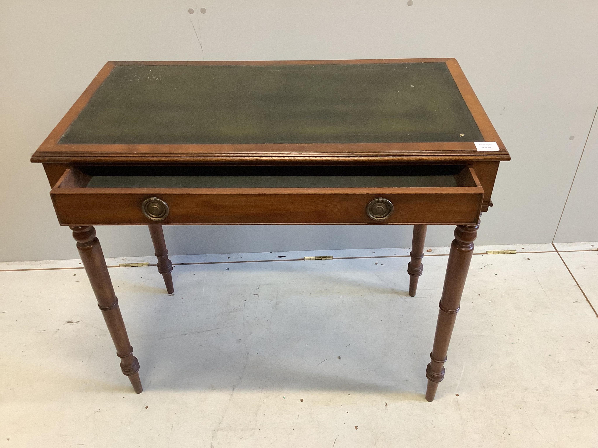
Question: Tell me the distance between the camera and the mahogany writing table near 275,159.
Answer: It's 4.5ft away.

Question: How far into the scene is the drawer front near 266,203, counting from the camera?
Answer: Roughly 4.4ft.

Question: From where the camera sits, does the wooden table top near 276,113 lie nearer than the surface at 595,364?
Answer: yes

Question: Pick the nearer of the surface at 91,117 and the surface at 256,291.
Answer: That would be the surface at 91,117.

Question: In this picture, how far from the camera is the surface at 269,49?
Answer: It's about 6.0ft away.

